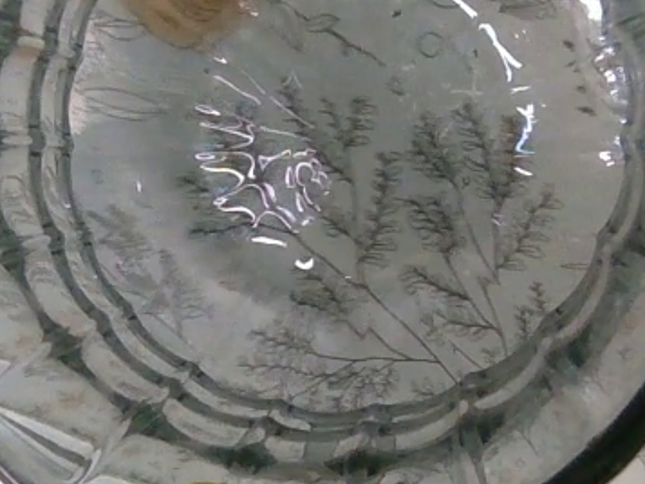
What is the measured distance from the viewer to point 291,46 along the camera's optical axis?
6.26 inches

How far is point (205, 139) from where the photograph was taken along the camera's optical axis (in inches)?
6.37

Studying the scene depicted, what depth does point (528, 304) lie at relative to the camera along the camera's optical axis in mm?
169

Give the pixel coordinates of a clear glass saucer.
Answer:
(293, 167)

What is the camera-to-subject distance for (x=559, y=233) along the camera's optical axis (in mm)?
165

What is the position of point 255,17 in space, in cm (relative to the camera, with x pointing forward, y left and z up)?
(15.8, 1.5, 5.0)

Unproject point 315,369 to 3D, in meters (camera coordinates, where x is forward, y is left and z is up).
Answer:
(0.171, 0.002, -0.031)

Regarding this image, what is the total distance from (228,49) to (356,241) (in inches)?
2.08

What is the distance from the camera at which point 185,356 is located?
16.6 cm

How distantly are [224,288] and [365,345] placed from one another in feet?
0.120

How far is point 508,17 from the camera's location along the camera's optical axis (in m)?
0.157

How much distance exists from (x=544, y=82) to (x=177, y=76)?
0.269 ft

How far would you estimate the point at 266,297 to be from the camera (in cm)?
16.8

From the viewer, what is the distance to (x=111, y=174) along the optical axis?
161 mm

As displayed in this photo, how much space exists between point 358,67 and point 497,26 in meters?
0.031
